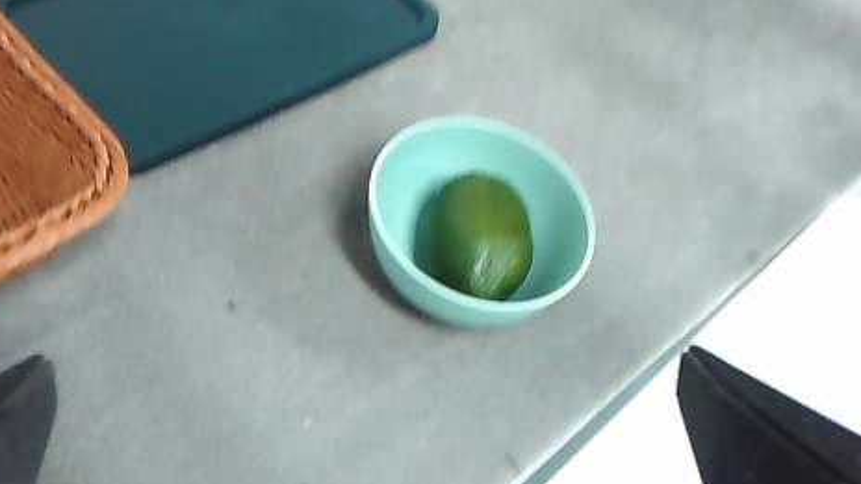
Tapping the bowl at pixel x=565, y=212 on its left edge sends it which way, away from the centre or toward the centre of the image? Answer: Away from the centre.
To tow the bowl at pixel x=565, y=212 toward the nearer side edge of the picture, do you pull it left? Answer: No.
